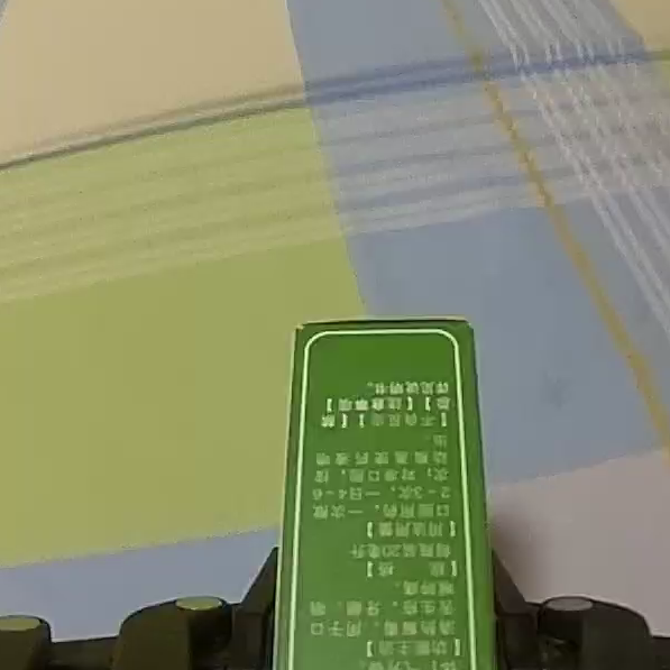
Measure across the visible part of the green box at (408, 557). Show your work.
Physical span: about 2.8 cm
Opposite edges: (280, 557), (489, 557)
Span in the image = 489 - 280 = 209 px
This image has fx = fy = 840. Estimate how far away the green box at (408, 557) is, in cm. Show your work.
Distance from the camera = focal length * physical span / span in the image = 840 * 2.8 / 209 = 11.3 cm
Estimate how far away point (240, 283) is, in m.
0.258
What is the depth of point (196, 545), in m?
0.206
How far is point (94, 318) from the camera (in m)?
0.251
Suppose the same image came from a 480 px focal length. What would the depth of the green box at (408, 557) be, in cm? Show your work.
Distance from the camera = focal length * physical span / span in the image = 480 * 2.8 / 209 = 6.4 cm
